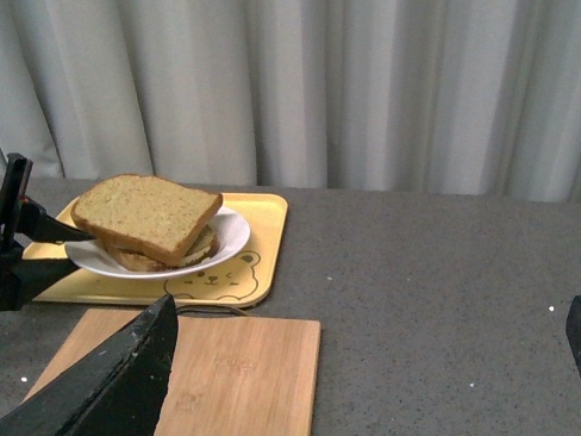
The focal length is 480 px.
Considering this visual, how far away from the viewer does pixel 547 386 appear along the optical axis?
408mm

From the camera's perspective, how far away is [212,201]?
1.799 ft

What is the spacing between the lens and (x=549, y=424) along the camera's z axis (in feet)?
1.240

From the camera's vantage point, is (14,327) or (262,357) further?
(14,327)

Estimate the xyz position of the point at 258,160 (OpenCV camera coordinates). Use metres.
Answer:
(-0.049, -0.092, 0.756)

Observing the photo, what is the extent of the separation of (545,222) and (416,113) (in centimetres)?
23.8

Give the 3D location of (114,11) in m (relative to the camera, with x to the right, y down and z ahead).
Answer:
(-0.230, -0.271, 0.625)

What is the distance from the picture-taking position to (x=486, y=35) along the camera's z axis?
587 millimetres

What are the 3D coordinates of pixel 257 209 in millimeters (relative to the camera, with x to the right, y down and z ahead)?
(-46, -13, 683)

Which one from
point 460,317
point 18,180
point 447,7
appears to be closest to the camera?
point 18,180

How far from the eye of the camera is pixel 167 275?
1.599 feet

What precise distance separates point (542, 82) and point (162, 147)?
565 mm

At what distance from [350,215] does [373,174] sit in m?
0.095

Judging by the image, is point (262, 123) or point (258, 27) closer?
point (258, 27)

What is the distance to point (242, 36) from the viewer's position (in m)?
0.640

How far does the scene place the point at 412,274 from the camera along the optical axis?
54.6 centimetres

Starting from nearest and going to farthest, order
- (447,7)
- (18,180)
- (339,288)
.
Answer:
(18,180) < (339,288) < (447,7)

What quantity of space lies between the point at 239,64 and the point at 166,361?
61.2 cm

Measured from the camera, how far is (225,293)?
0.529 meters

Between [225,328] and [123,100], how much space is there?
1.280 ft

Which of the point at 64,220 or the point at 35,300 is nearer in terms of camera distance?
the point at 35,300

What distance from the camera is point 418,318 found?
0.486 metres

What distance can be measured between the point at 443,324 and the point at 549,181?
34.6cm
